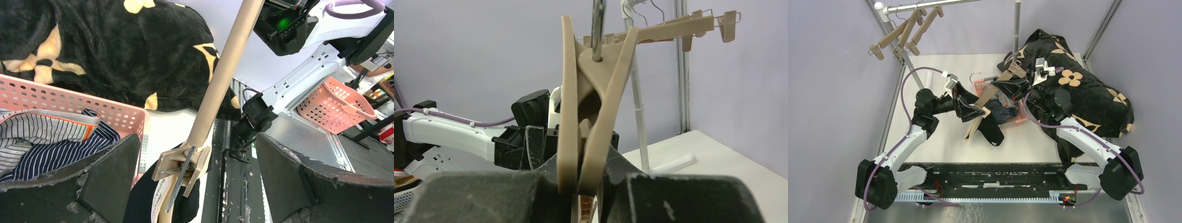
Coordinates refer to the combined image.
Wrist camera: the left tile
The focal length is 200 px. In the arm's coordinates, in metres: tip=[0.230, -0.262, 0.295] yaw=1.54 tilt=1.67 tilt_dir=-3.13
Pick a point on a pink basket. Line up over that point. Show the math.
Pink basket: pixel (69, 102)
Where the gripper would land: (197, 137)
Gap right in the picture ≈ -0.175 m
Gap up in the picture ≈ 0.195 m
Picture right, in the arm's axes = (cos(yaw), sin(yaw)) = (cos(1.54), sin(1.54)) = (0.031, 1.000)
Picture up, in the arm's axes = (-sin(yaw), cos(yaw)) = (-1.000, 0.031)
Move = gap right × picture right + gap up × picture up = -0.175 × (0.031, 1.000) + 0.195 × (-1.000, 0.031) = (-0.200, -0.169) m
Goal = tip + move = (0.230, -0.262) + (-0.200, -0.169) = (0.030, -0.431) m
Length of the move = √((-0.200)² + (-0.169)²) = 0.262 m
Lined up already (within 0.02 m)? 0.262 ≥ 0.02, so no
